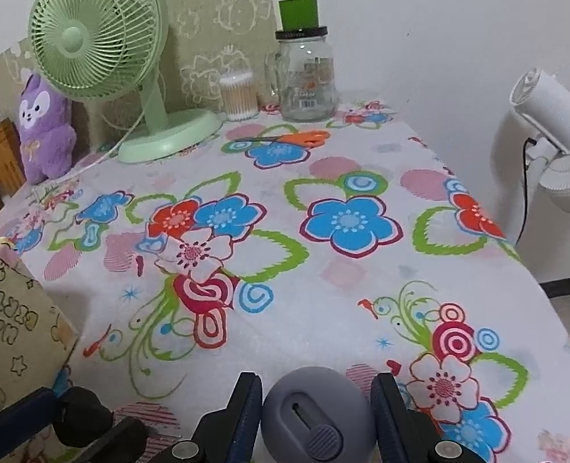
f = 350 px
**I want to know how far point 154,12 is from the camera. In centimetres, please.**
Its depth is about 33.7 centimetres.

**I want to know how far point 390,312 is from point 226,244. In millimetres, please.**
Just about 143 millimetres.

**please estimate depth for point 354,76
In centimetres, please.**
About 59.3 centimetres from the camera.

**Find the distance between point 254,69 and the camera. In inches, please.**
Looks like 22.9 inches.

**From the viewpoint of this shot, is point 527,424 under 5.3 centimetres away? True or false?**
false

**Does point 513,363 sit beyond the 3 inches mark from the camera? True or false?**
true

